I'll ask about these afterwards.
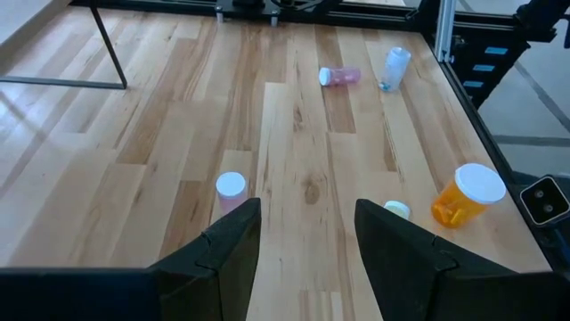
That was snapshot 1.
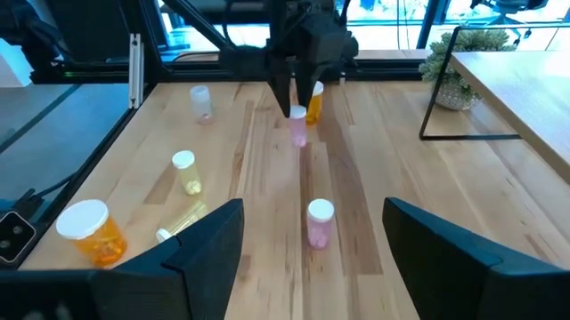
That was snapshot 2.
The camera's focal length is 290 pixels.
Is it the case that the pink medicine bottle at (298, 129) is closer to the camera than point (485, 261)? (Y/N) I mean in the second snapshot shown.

N

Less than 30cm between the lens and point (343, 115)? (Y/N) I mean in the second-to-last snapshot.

N

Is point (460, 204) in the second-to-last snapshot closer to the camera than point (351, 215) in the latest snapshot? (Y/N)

Y

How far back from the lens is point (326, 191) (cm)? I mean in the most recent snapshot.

approx. 40.1cm

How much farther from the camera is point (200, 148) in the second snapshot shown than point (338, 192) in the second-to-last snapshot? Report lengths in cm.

13.8cm

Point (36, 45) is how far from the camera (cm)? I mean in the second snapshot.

approx. 60.9cm

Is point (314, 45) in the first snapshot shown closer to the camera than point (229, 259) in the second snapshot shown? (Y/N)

N

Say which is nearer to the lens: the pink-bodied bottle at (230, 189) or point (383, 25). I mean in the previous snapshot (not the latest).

the pink-bodied bottle at (230, 189)

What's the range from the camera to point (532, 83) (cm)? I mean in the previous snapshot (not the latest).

approx. 203.7cm

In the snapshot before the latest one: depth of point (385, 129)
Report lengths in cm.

approx. 40.7cm

